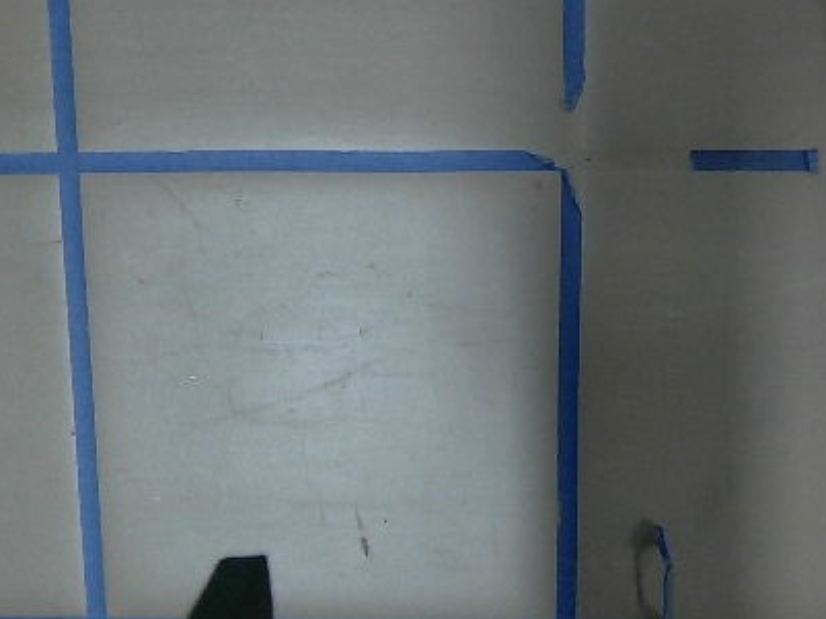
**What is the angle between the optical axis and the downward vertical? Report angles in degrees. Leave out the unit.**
14

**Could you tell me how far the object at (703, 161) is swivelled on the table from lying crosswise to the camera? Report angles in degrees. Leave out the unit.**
1

